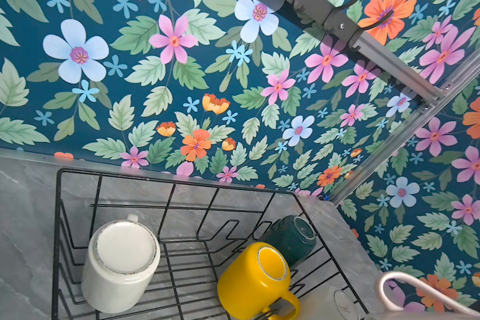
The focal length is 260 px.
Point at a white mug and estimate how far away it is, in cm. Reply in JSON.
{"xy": [123, 257], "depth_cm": 29.8}
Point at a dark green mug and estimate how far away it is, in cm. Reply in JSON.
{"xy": [289, 234], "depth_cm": 43.7}
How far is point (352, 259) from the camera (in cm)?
74.0
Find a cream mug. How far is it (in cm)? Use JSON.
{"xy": [328, 306], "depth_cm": 36.2}
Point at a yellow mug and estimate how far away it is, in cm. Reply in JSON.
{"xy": [256, 279], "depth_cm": 35.6}
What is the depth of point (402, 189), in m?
0.801
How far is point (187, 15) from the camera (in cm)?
40.5
